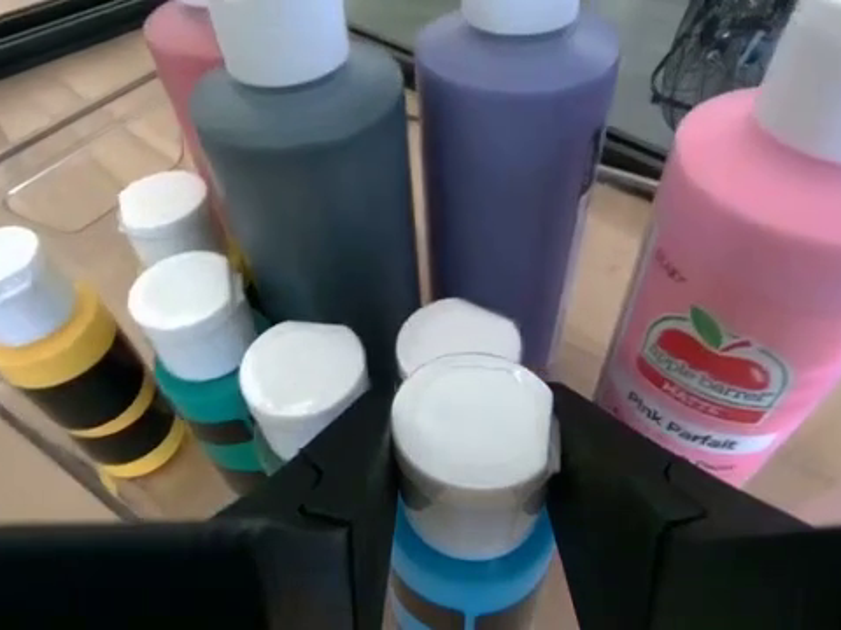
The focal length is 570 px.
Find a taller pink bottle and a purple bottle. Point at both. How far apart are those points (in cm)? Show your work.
Taller pink bottle: at (820, 195), depth ≈ 8.8 cm
Purple bottle: at (517, 55), depth ≈ 12.7 cm
Offset in the image plane ≈ 5.7 cm
Depth offset = 12.7 - 8.8 = 3.9 cm
Distance = √(offset in the image plane² + depth offset²) = √(5.7² + 3.9²) = 6.9 cm
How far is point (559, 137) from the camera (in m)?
0.133
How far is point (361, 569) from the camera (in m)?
0.068
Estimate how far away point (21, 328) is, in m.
0.154
